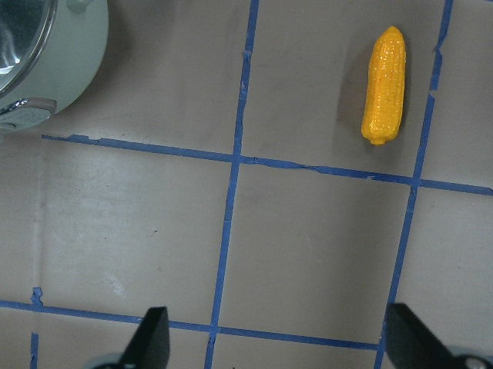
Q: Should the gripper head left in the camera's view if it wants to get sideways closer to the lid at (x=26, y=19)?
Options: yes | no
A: yes
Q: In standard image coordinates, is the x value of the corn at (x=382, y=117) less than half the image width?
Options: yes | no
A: no
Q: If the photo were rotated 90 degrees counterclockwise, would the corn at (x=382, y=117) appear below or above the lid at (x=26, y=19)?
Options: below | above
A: above
